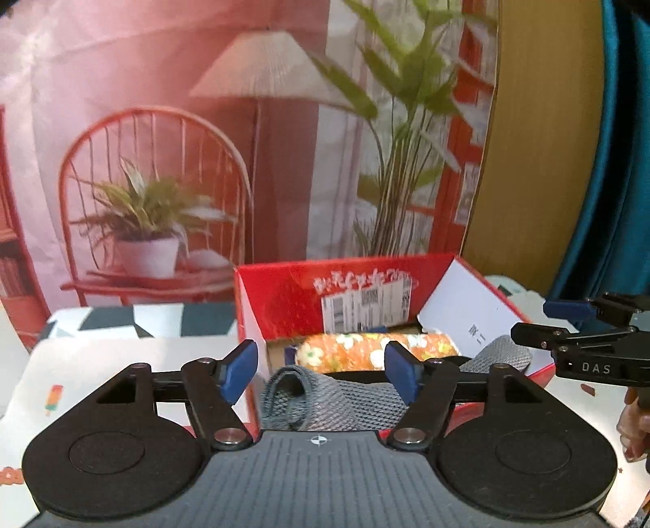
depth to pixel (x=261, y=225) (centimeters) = 57
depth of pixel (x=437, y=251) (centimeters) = 68
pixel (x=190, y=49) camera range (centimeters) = 36
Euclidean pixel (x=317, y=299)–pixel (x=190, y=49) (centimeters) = 45
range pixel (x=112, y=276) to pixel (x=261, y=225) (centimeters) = 34
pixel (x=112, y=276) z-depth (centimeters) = 53
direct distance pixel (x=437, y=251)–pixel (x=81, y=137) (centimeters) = 79
